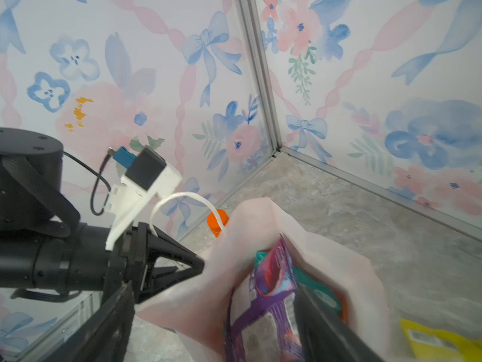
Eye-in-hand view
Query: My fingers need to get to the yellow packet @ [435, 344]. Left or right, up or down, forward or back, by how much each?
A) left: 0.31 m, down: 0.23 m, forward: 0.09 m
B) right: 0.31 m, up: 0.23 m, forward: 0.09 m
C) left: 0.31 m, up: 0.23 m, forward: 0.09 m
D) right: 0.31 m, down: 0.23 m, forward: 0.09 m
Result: D) right: 0.31 m, down: 0.23 m, forward: 0.09 m
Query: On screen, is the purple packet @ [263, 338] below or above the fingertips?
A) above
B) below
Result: B) below
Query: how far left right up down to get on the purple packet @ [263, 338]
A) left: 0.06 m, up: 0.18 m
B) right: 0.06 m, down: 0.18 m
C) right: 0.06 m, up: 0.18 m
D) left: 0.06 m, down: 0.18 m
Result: B) right: 0.06 m, down: 0.18 m
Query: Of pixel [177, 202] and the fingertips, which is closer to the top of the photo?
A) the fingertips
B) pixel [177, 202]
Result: B) pixel [177, 202]
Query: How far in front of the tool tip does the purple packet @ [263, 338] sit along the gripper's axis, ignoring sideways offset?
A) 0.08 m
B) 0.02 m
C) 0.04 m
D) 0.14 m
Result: A) 0.08 m
